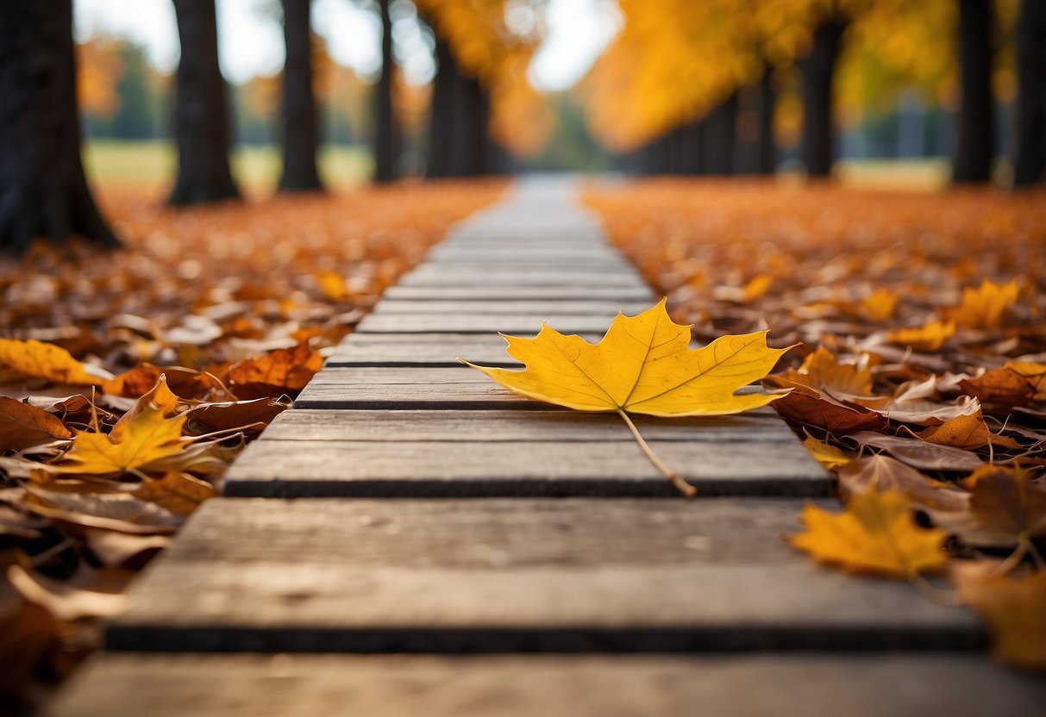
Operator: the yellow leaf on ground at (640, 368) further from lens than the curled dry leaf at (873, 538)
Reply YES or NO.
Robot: YES.
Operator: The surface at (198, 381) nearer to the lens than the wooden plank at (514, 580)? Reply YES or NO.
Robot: NO.
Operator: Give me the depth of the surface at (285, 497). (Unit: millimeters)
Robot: 680 millimeters from the camera.
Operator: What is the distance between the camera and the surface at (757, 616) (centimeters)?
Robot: Roughly 55.7 centimeters.
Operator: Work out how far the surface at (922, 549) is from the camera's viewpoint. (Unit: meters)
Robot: Approximately 0.591 meters.
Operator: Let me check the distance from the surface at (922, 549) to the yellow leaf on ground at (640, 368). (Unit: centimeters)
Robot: That's roughly 24.2 centimeters.
